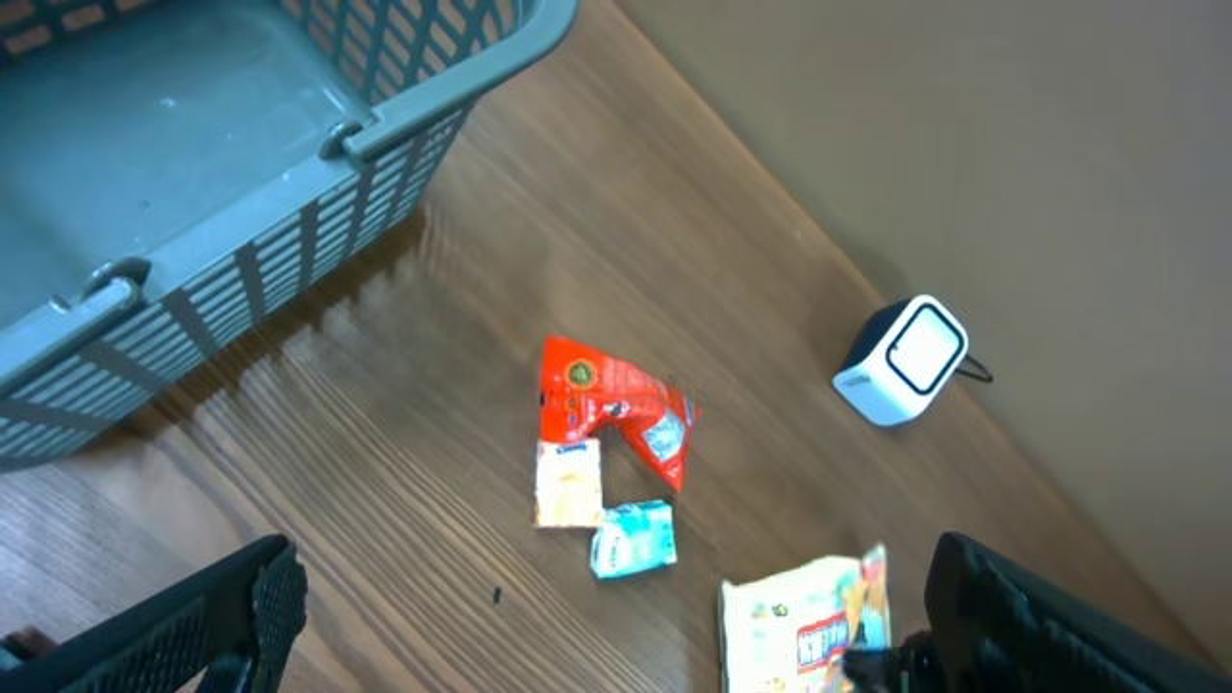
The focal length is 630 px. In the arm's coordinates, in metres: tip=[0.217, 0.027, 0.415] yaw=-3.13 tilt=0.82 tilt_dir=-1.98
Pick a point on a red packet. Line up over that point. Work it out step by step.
Red packet: pixel (597, 391)
Going straight down, the gripper lands at: (385, 529)
Gap right in the picture: about 0.155 m
Gap up in the picture: about 0.114 m
Picture right, in the arm's axes = (cos(yaw), sin(yaw)) = (cos(-3.13), sin(-3.13)) = (-1.000, -0.012)
Picture up, in the arm's axes = (-sin(yaw), cos(yaw)) = (0.012, -1.000)
Move = gap right * picture right + gap up * picture up = 0.155 * (-1.000, -0.012) + 0.114 * (0.012, -1.000) = (-0.154, -0.116) m
Goal = tip + move = (0.217, 0.027) + (-0.154, -0.116) = (0.063, -0.089) m
Distance to move = sqrt((-0.154)^2 + (-0.116)^2) = 0.193 m
Lined up before the move (within 0.02 m)? 0.193 >= 0.02, so no
